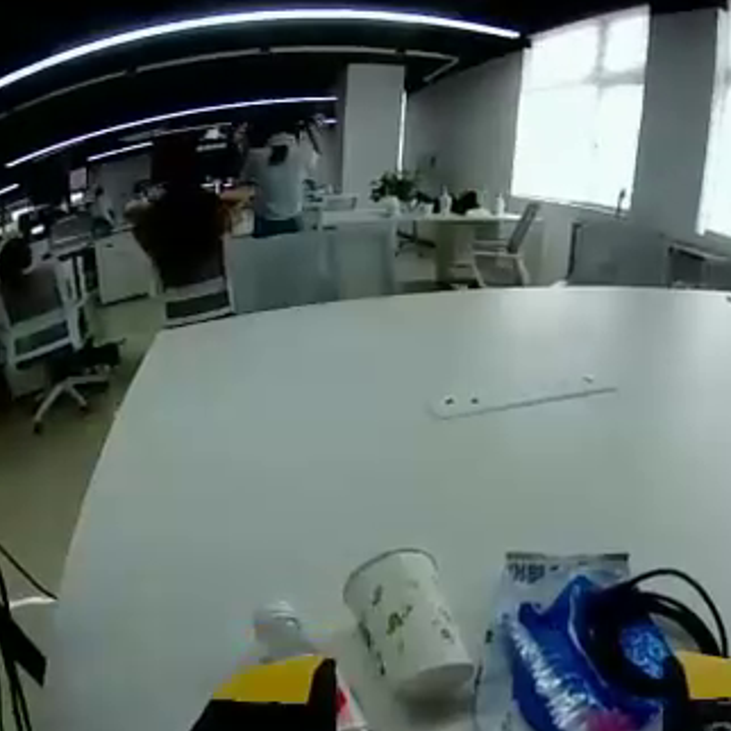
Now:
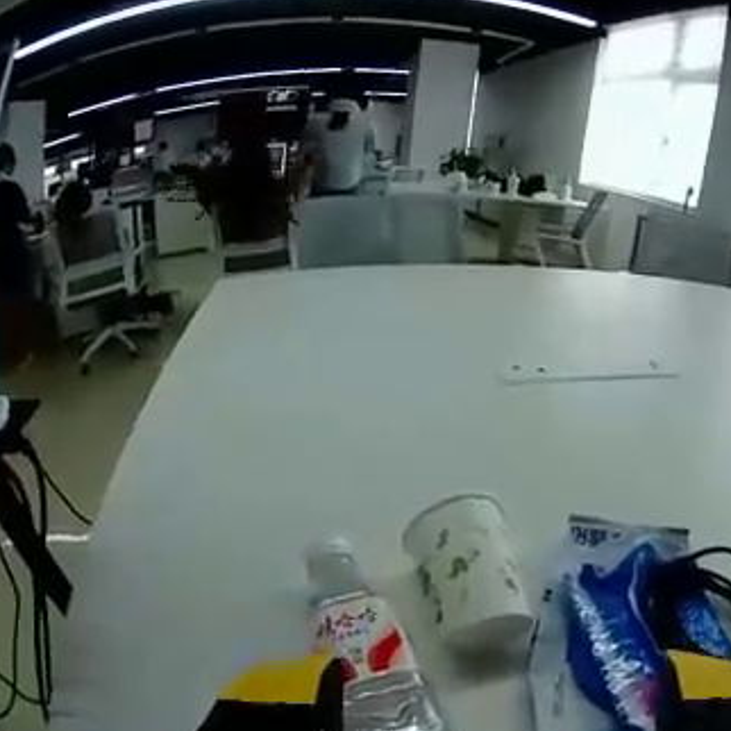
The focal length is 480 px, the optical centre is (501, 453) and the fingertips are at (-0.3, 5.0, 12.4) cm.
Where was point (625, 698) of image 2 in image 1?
out of view
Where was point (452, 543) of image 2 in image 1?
[387, 600]
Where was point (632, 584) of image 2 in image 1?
[570, 618]
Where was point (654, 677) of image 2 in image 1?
[601, 707]
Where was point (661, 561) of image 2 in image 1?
[600, 591]
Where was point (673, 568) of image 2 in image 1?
[613, 596]
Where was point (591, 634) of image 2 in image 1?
[533, 672]
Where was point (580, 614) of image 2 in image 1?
[521, 652]
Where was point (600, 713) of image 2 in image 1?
out of view
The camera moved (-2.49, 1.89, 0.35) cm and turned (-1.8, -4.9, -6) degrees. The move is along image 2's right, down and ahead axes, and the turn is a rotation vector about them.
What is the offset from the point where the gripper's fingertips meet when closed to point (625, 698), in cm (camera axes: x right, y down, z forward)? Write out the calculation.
In image 1: out of view, so can't triangulate
Estimated depth ≈ 24.0 cm
Right of the camera ≈ 7.0 cm
Down from the camera ≈ 13.8 cm
Offset = (right, down, depth) − fingertips = (7.0, 13.8, 24.0) − (-0.3, 5.0, 12.4) = (7.3, 8.8, 11.6) cm
Between the fingers? no
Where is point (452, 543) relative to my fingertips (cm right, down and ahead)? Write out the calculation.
In image 1: (387, 600)
Lens distortion: too large to triangulate
Estimated depth ≈ 27.2 cm
Right of the camera = (x − centre x) × depth ÷ focal length = (452 − 501) × 27.2 ÷ 480 = -2.8 cm
Down from the camera = (y − centre y) × depth ÷ focal length = (543 − 453) × 27.2 ÷ 480 = 5.1 cm
Offset = (right, down, depth) − fingertips = (-2.8, 5.1, 27.2) − (-0.3, 5.0, 12.4) = (-2.5, 0.1, 14.8) cm
Between the fingers? no
